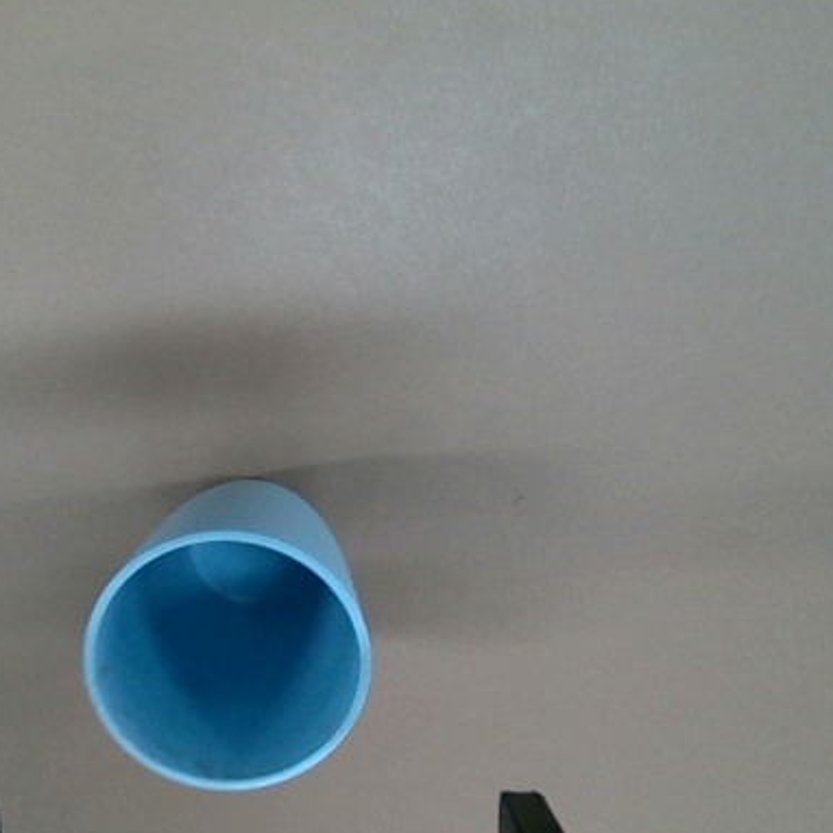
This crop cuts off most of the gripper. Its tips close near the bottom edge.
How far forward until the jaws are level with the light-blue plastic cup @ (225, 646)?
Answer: It's 15.5cm.
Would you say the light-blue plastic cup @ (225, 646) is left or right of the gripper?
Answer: It's left for the light-blue plastic cup @ (225, 646).
